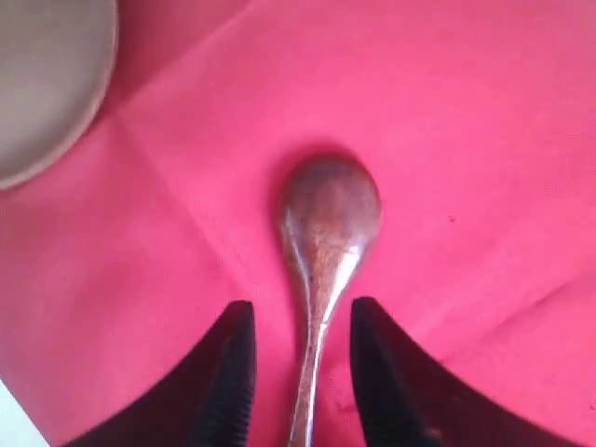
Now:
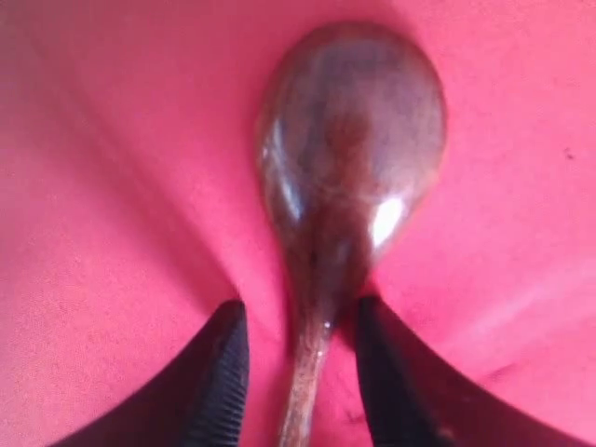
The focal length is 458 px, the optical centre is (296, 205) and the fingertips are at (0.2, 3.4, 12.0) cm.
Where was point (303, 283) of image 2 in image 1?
[305, 295]
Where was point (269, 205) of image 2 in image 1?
[284, 248]
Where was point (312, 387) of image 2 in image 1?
[313, 380]
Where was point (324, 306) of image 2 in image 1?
[319, 311]
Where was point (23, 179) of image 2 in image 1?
[135, 230]
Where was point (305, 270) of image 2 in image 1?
[306, 286]
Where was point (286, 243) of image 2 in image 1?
[295, 272]
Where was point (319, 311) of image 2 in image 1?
[316, 315]
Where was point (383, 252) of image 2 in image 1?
[352, 276]
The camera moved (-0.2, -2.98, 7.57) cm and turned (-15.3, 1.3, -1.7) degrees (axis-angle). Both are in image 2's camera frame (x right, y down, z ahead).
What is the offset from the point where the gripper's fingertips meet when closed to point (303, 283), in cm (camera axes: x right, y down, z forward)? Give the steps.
Same point in image 1: (305, 295)
Lens distortion: small
Without the rotation = (305, 295) rotated by (15.3, -1.3, 1.7) degrees = (294, 172)
Shift in y = 172 - 283 = -111 px
Pixels from centre = 172 - 205 = -33 px
Depth = (focal length * move down - pixels from centre * move ahead) / shift = (458 * (-2.98) - (-33) * 7.57) / (-111) = (-1364.84 - (-249.81)) / (-111) = -1115.03 / (-111) = 10.0 cm
Right of the camera = (x - centre x) * depth / focal length = (303 - 296) * 10.0 / 458 = 0.2 cm
Down from the camera = (y - centre y) * depth / focal length = (283 - 205) * 10.0 / 458 = 1.7 cm
From the fingertips = (right, down, depth) - fingertips = (0.2, 1.7, 10.0) - (0.2, 3.4, 12.0) = (0.0, -1.7, -2.0) cm
Is that point where the fingertips would close? no
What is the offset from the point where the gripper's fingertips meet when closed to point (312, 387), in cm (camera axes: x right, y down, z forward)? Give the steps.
Same point in image 1: (313, 380)
Lens distortion: small
Without the rotation = (313, 380) rotated by (15.3, -1.3, 1.7) degrees = (299, 250)
Shift in y = 250 - 387 = -137 px
Pixels from centre = 250 - 205 = 45 px
Depth = (focal length * move down - pixels from centre * move ahead) / shift = (458 * (-2.98) - 45 * 7.57) / (-137) = (-1364.84 - 340.65) / (-137) = -1705.49 / (-137) = 12.4 cm
Right of the camera = (x - centre x) * depth / focal length = (312 - 296) * 12.4 / 458 = 0.4 cm
Down from the camera = (y - centre y) * depth / focal length = (387 - 205) * 12.4 / 458 = 4.9 cm
From the fingertips = (right, down, depth) - fingertips = (0.4, 4.9, 12.4) - (0.2, 3.4, 12.0) = (0.2, 1.5, 0.4) cm
Is that point where the fingertips would close? maybe
